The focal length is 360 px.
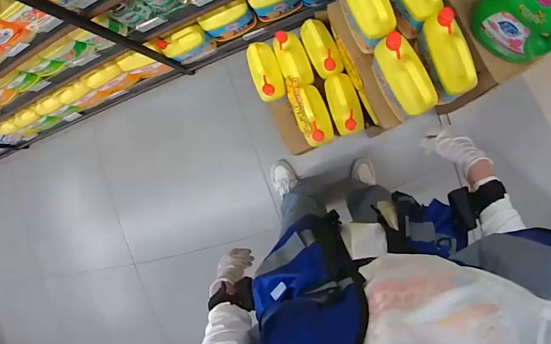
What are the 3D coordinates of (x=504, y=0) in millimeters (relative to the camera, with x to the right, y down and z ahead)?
(499, -322, 577)

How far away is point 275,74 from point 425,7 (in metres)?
0.491

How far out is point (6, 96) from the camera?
1.192 meters

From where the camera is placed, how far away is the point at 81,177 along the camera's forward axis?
1766 millimetres

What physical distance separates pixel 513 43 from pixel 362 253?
619 mm

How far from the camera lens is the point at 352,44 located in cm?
92.1

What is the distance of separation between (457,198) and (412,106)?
24.4 centimetres

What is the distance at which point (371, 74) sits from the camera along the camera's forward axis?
3.007 ft

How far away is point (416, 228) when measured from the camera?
52.1 cm

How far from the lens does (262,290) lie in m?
0.511

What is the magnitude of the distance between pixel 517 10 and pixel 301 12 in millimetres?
1000

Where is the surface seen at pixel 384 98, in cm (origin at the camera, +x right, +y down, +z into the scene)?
(28.8, -18.2, 89.0)

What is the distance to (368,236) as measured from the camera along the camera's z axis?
20.49 inches

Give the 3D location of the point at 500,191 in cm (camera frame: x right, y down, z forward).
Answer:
(36.6, 5.1, 50.2)

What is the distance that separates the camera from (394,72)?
2.263 ft

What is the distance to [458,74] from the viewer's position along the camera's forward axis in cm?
65.1
